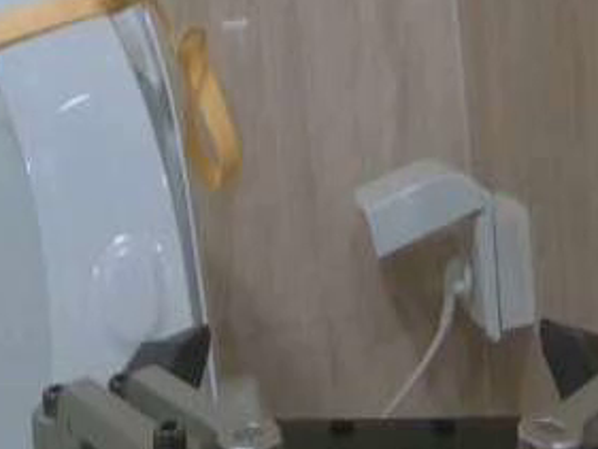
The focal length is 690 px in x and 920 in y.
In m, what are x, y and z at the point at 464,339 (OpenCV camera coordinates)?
(0.166, 0.084, 0.687)

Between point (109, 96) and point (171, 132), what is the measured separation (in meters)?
0.043

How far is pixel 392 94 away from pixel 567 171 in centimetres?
20.4

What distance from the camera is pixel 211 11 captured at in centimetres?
68.3

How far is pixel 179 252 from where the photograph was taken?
35.5 centimetres

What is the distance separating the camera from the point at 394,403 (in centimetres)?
70.6

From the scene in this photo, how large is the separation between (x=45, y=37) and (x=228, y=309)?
0.328 m

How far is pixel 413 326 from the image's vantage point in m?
0.691

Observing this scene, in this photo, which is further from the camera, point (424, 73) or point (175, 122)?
point (424, 73)

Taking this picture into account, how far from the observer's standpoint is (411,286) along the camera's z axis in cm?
69.1

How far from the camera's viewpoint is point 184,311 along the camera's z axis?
354 millimetres

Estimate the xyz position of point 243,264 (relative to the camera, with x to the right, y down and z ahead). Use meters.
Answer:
(-0.052, 0.027, 0.687)

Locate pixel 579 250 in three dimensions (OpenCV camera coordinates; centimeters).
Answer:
(21.9, 1.4, 52.6)

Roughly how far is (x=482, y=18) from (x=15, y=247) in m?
0.462

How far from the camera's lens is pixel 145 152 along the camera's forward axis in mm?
377

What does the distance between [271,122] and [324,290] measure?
135 mm

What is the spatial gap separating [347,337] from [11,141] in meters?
0.357

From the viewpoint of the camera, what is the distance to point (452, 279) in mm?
673

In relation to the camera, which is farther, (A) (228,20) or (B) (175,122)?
(A) (228,20)

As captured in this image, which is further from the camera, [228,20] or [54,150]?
[228,20]

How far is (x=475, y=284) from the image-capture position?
64.1 centimetres
